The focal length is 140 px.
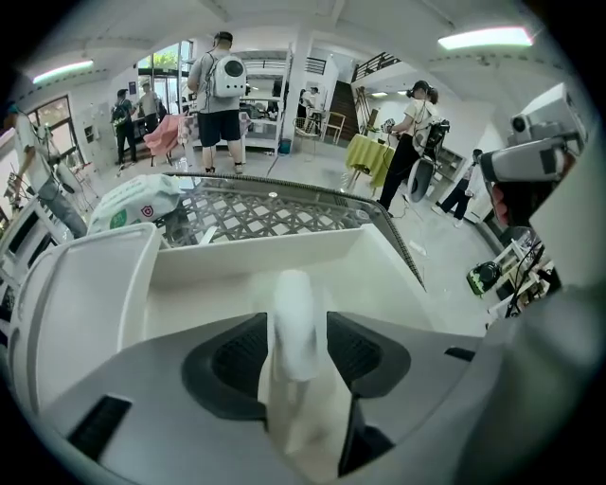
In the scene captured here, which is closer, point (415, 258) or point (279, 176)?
point (415, 258)

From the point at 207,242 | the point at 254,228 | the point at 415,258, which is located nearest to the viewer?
the point at 207,242

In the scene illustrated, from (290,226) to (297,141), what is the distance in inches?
134.51

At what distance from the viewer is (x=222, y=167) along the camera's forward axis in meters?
1.846

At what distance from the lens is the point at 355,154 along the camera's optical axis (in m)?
1.591

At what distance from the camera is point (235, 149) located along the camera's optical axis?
1485mm

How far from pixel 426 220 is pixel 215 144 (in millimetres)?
3146

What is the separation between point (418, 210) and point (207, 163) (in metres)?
3.215

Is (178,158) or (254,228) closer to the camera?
(254,228)

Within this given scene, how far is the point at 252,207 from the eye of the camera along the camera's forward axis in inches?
10.49

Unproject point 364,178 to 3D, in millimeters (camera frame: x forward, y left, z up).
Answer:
(2404, -1180, 1203)

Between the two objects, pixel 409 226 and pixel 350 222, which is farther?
pixel 409 226

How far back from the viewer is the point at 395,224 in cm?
155.0

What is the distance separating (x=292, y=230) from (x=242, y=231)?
82 millimetres

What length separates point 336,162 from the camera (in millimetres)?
2762

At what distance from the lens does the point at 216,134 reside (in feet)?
3.968

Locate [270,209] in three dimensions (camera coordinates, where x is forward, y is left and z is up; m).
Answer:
(0.271, 0.059, 0.065)

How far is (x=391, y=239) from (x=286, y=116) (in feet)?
10.369

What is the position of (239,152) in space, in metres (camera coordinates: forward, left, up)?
(1.544, 0.775, 1.149)

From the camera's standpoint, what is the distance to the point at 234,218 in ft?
0.793

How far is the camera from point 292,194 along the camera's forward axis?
313 millimetres

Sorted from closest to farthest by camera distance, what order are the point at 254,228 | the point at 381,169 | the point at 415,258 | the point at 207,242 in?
the point at 207,242 → the point at 254,228 → the point at 415,258 → the point at 381,169

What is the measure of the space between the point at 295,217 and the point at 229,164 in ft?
7.604
